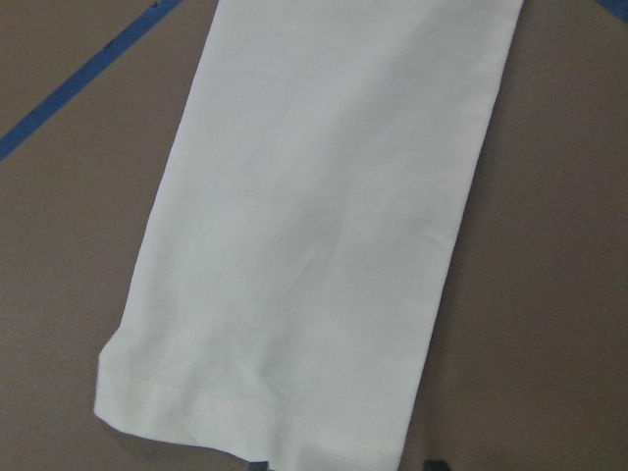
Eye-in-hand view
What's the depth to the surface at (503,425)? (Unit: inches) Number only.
6.1
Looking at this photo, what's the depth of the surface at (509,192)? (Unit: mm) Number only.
171
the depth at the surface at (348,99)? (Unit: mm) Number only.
187
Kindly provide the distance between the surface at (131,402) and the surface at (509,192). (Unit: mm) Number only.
164
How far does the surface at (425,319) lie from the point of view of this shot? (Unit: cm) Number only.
16.6
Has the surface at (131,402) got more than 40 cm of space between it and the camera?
No
